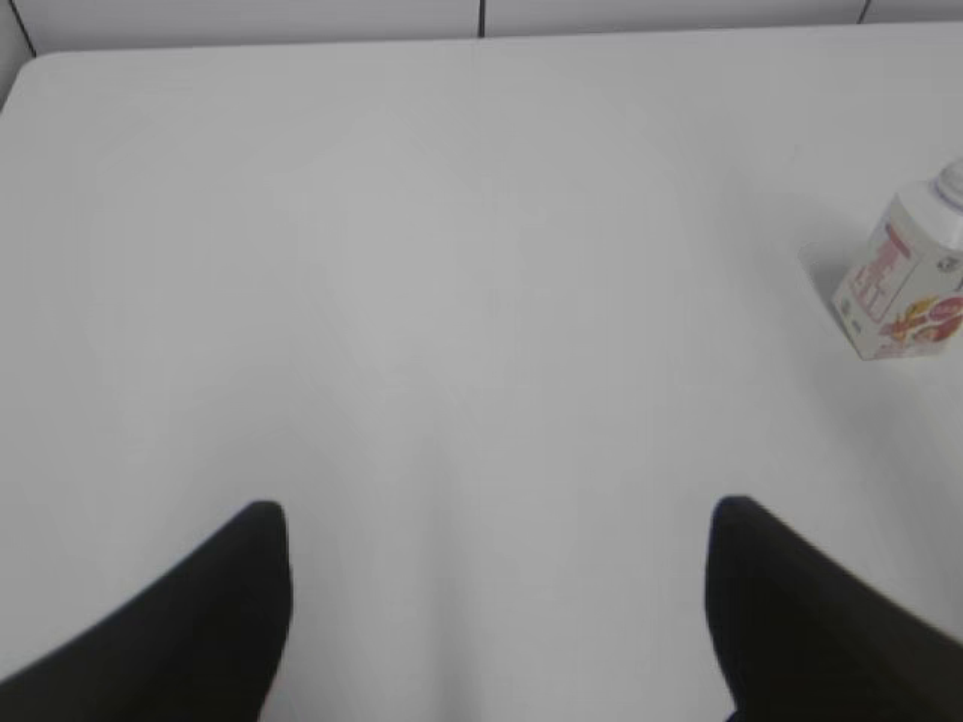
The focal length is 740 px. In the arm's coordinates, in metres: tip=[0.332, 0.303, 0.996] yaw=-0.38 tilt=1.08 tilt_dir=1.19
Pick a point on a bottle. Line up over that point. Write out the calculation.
Bottle: at (897, 301)
Where the gripper would land: below the image
Error right in the image ≈ 0.234 m
Error up in the image ≈ 0.246 m
Image right, in the arm's axes = (cos(yaw), sin(yaw)) = (cos(-0.38), sin(-0.38)) = (0.929, -0.371)
Image up, in the arm's axes = (-sin(yaw), cos(yaw)) = (0.371, 0.929)
Move = error right * image right + error up * image up = 0.234 * (0.929, -0.371) + 0.246 * (0.371, 0.929) = (0.309, 0.142) m
Goal = tip + move = (0.332, 0.303) + (0.309, 0.142) = (0.641, 0.445) m
Distance to move = sqrt(0.309^2 + 0.142^2) = 0.340 m
Lined up to begin with (within 0.02 m)? 0.340 >= 0.02, so no
